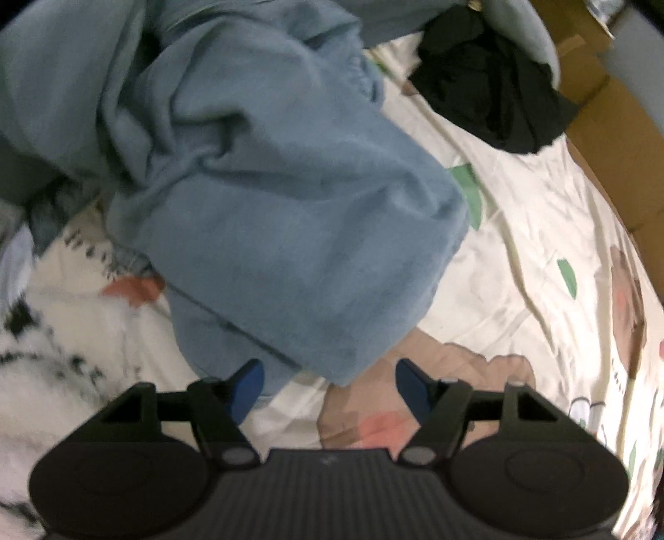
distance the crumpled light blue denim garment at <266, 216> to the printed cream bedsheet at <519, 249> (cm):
30.6
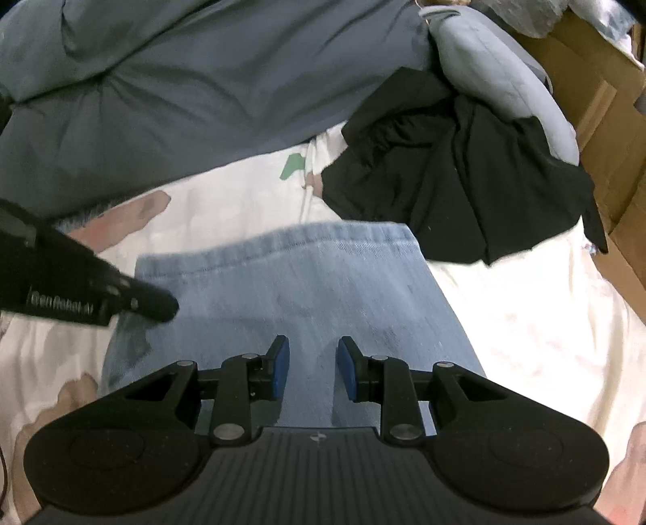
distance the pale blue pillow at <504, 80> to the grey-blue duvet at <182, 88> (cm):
38.2
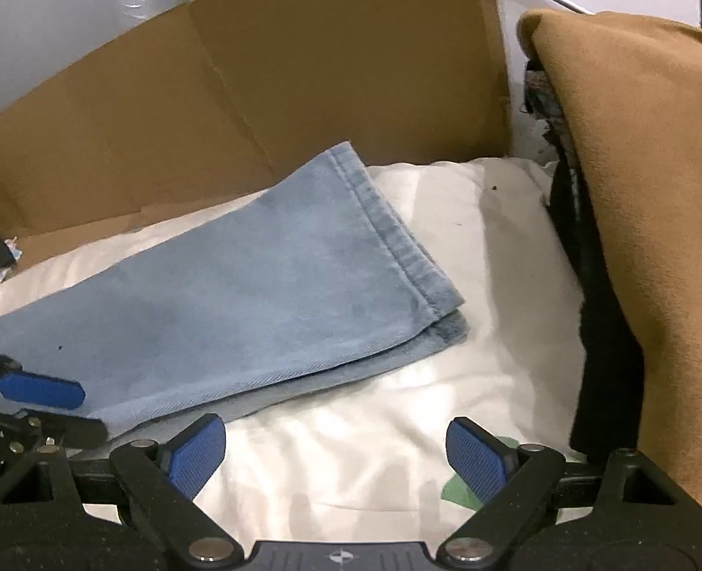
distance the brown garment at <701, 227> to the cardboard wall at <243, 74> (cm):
36.5
